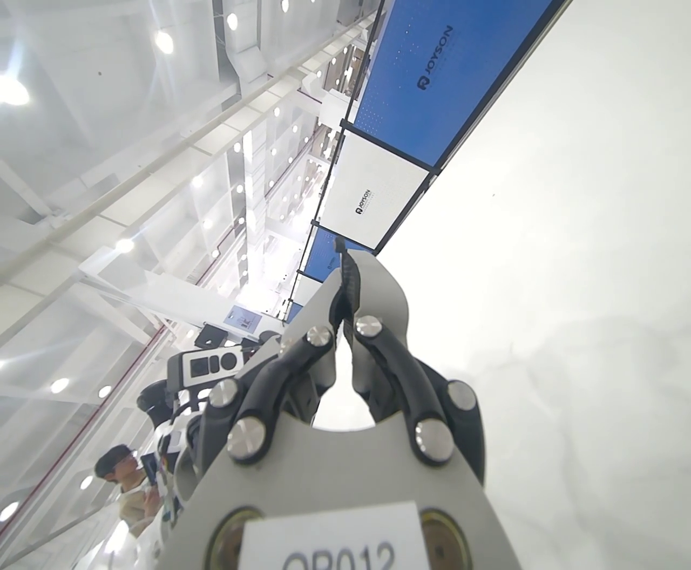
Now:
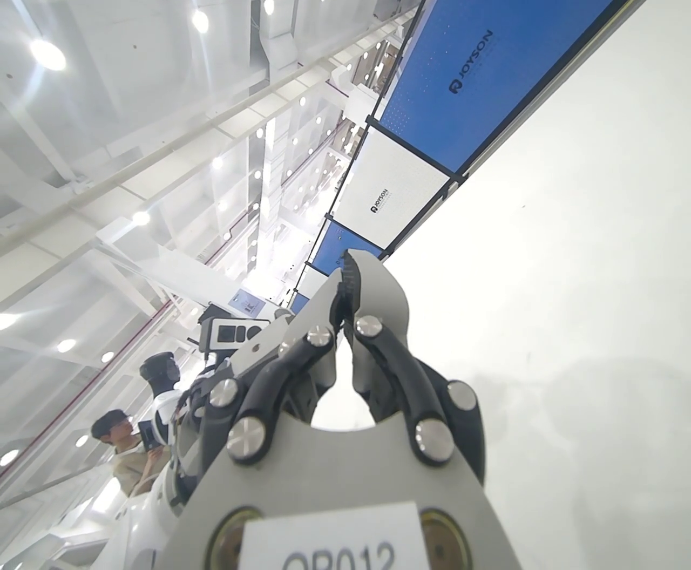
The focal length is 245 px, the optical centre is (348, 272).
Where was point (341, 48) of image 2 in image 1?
[309, 56]
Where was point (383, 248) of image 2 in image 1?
[372, 248]
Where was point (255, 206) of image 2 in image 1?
[240, 220]
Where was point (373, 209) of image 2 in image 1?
[358, 211]
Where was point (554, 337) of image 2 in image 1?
[532, 324]
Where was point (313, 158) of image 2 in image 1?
[294, 167]
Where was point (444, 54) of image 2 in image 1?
[408, 52]
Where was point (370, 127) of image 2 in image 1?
[345, 130]
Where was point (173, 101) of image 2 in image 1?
[145, 125]
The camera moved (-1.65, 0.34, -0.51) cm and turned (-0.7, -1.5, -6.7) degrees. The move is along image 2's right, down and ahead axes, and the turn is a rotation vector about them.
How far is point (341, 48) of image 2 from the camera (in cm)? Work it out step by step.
Match in image 1: (309, 56)
Lens distortion: small
With the camera's turn undone = (309, 56) rotated by (0.7, 1.5, 6.7) degrees = (341, 48)
Shift in x = 341 - 341 = 0 px, too small to triangulate
Estimated depth ~ 868.7 cm
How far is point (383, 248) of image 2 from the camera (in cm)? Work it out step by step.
Match in image 1: (372, 248)
Lens distortion: small
With the camera's turn undone = (372, 248) rotated by (0.7, 1.5, 6.7) degrees = (381, 248)
Shift in x = 381 - 383 = -2 px, too small to triangulate
Estimated depth ~ 348.7 cm
